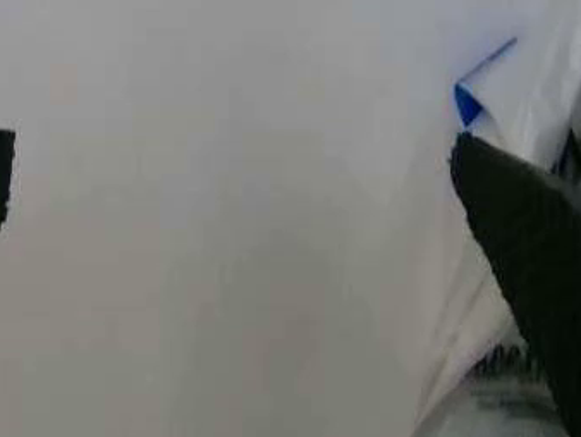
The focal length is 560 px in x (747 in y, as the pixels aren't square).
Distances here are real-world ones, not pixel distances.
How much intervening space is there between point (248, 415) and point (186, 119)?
0.219 meters

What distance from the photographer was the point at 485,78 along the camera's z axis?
0.444m

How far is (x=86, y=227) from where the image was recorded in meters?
0.499

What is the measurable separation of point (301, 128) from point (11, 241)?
0.930 feet

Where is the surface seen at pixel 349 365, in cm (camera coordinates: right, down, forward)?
(5.1, 9.9, 53.8)

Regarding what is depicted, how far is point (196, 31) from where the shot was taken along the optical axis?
0.468 metres

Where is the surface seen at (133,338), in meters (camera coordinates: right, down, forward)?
(-0.149, 0.086, 0.523)

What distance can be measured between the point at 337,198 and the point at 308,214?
0.089 ft

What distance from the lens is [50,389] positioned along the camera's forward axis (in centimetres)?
53.1

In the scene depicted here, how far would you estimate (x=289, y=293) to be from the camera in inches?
20.51

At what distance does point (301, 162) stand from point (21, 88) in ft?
0.847

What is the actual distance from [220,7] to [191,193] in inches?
4.96

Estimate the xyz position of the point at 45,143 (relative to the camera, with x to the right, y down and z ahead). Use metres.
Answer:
(-0.223, -0.050, 0.480)

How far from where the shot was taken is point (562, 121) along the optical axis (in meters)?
0.423

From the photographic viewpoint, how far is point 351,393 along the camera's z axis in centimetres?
54.3

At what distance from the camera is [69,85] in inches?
18.52

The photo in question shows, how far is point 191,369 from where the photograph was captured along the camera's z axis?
0.532 metres

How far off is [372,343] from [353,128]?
148 millimetres
